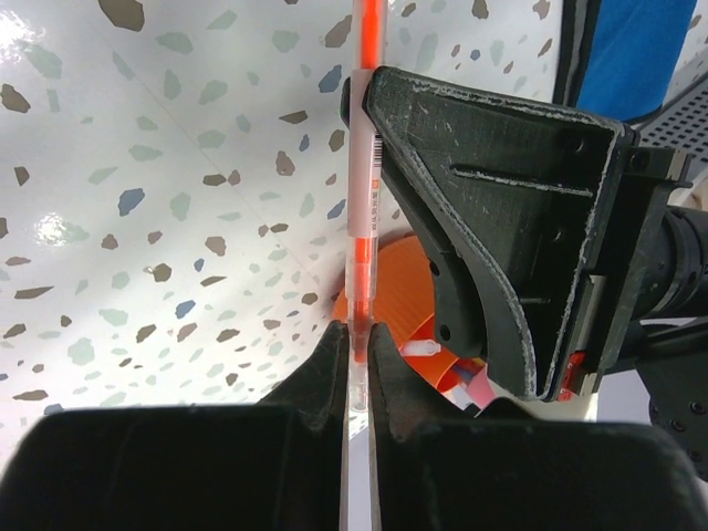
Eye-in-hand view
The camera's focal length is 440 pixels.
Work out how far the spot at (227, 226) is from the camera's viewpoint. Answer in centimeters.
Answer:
The depth is 29.0 cm.
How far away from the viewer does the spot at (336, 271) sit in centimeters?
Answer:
It's 39.1 cm away.
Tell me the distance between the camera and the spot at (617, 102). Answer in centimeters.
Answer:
It's about 42.4 cm away.
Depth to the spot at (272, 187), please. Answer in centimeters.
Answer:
Around 28.9 cm.
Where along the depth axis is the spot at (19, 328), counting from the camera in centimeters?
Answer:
Roughly 25.6 cm from the viewpoint.
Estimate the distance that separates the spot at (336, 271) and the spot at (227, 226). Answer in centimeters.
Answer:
Looks like 12.5 cm.
